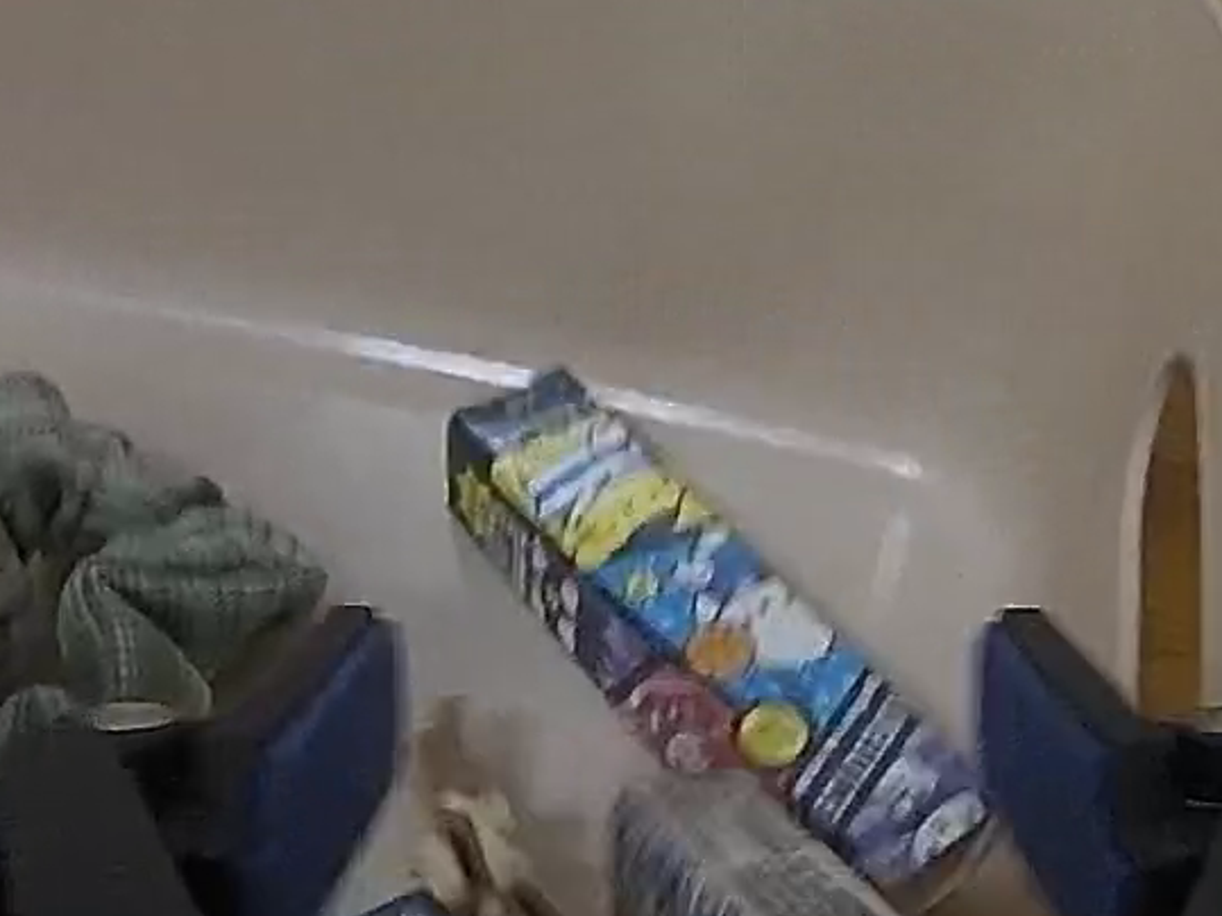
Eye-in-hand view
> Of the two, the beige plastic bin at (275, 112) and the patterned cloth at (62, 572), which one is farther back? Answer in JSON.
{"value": "beige plastic bin"}
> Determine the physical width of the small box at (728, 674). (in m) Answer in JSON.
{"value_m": 0.033}
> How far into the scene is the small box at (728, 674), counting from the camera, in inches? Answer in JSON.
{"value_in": 9.9}
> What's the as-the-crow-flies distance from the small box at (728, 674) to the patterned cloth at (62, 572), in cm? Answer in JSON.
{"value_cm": 10.5}
